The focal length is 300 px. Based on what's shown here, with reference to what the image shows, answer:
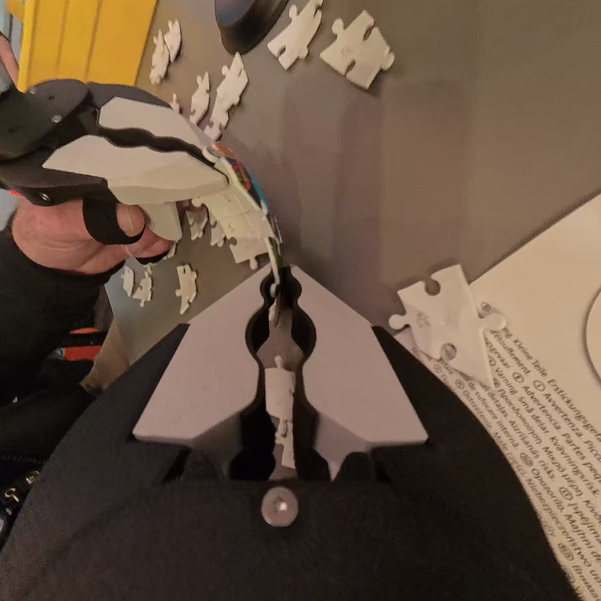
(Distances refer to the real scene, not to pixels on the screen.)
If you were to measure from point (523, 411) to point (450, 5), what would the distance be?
0.475 feet

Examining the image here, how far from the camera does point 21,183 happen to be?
0.454 ft

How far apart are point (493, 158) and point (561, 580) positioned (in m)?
0.108

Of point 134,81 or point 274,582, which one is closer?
point 274,582

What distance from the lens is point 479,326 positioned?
10.3 cm

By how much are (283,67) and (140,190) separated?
0.113m

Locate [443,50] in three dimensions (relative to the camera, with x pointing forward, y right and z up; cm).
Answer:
(11.7, 5.3, 9.3)

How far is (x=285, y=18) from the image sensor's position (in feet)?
0.586

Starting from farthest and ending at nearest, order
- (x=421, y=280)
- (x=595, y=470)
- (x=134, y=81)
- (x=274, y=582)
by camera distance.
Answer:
1. (x=134, y=81)
2. (x=421, y=280)
3. (x=595, y=470)
4. (x=274, y=582)

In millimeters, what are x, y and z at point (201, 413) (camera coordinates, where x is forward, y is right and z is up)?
(67, -23, -25)

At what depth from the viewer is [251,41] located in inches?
7.69

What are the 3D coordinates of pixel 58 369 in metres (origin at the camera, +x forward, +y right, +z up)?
(0.395, -0.335, -0.095)

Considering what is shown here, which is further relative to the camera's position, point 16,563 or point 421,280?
point 421,280

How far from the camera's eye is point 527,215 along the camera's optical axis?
9.8cm

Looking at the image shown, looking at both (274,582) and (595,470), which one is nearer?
(274,582)

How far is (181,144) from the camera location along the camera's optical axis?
0.493ft

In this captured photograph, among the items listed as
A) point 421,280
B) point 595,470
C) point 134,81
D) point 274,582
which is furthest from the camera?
point 134,81

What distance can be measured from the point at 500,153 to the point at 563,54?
0.029 metres

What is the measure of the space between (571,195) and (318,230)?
0.092 m

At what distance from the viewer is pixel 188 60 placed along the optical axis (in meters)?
0.264

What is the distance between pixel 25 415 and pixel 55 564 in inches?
14.18

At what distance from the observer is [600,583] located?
0.084m

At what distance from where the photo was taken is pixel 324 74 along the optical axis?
155 millimetres
